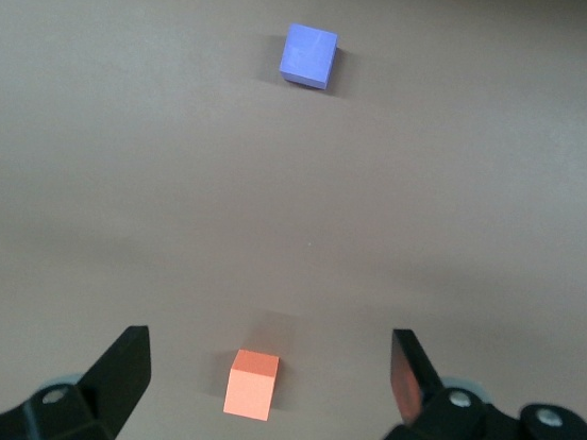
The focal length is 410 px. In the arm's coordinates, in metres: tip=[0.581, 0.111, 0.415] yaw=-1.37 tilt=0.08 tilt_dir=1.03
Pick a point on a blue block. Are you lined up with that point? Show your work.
Blue block: at (309, 52)
Going straight down, the gripper lands at: (308, 209)
Offset right in the image: about 0.007 m
Offset up in the image: about 0.201 m
Image right, in the arm's axes = (cos(yaw), sin(yaw)) = (cos(-1.37), sin(-1.37)) = (0.199, -0.980)
Image up, in the arm's axes = (-sin(yaw), cos(yaw)) = (0.980, 0.199)
Move = offset right * image right + offset up * image up = 0.007 * (0.199, -0.980) + 0.201 * (0.980, 0.199) = (0.198, 0.033) m
Goal = tip + move = (0.581, 0.111) + (0.198, 0.033) = (0.779, 0.144) m
Length of the move = sqrt(0.198^2 + 0.033^2) = 0.201 m
Lined up (within 0.02 m)? 0.201 >= 0.02, so no
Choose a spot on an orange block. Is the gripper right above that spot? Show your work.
Orange block: at (254, 370)
Going straight down, the gripper lands at: (308, 209)
Offset right in the image: about -0.075 m
Offset up in the image: about -0.214 m
Image right, in the arm's axes = (cos(yaw), sin(yaw)) = (cos(-1.37), sin(-1.37)) = (0.199, -0.980)
Image up, in the arm's axes = (-sin(yaw), cos(yaw)) = (0.980, 0.199)
Move = offset right * image right + offset up * image up = -0.075 * (0.199, -0.980) + (-0.214) * (0.980, 0.199) = (-0.225, 0.031) m
Goal = tip + move = (0.581, 0.111) + (-0.225, 0.031) = (0.356, 0.142) m
Length of the move = sqrt((-0.225)^2 + 0.031^2) = 0.227 m
Lined up (within 0.02 m)? 0.227 >= 0.02, so no
